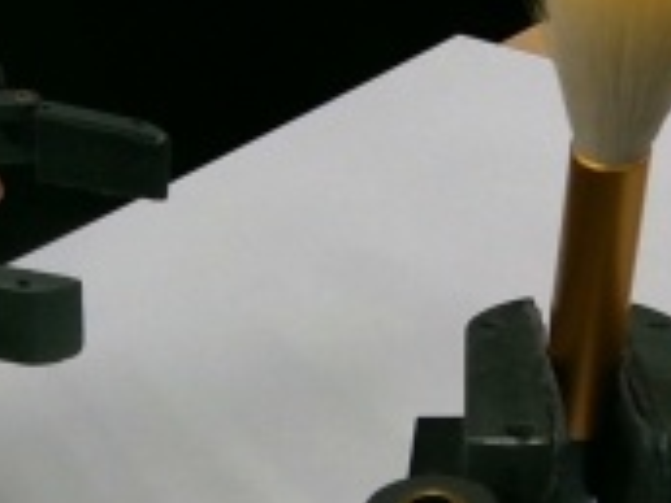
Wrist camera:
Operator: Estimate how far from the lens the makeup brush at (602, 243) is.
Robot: 8.3 cm
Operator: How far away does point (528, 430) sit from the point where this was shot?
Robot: 7.8 cm
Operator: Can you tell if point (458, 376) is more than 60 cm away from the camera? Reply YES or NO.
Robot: NO
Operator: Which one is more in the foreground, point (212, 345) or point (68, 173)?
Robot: point (68, 173)
